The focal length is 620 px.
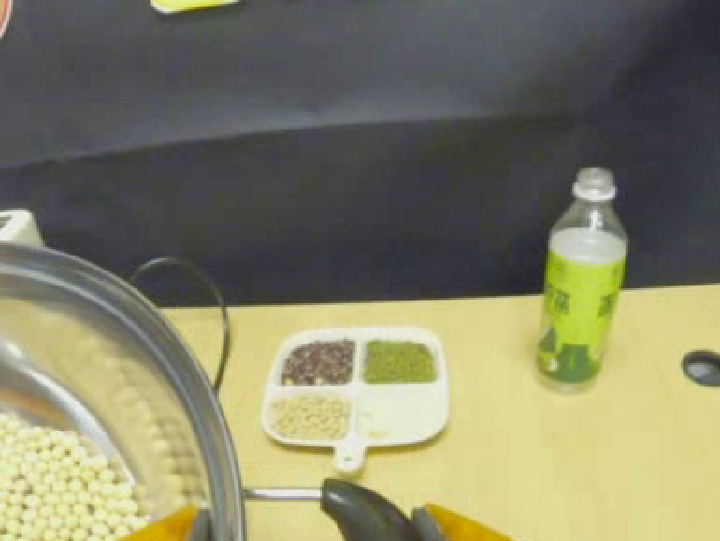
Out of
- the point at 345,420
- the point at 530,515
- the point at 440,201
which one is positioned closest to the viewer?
the point at 530,515

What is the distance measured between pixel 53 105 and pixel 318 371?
19.05 inches

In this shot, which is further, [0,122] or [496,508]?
[0,122]

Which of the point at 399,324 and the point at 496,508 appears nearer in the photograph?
the point at 496,508

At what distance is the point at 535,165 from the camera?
27.47 inches

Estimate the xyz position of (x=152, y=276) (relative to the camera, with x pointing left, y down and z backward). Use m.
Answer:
(0.269, 0.008, -0.749)

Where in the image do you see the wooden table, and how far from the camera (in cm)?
(692, 511), 37.1 cm

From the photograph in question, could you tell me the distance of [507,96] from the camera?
2.167ft

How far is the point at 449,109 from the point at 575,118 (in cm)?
15.3

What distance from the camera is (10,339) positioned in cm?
21.5

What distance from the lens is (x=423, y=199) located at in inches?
28.43

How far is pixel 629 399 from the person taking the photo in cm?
49.3

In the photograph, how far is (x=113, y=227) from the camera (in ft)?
2.369

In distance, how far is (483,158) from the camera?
0.696m

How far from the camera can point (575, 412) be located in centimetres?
48.9

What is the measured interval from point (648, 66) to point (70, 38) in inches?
27.23

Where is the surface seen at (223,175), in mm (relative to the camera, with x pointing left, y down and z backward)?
(162, -131, -701)

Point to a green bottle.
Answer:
[582,283]

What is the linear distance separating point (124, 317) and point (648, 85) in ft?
2.223
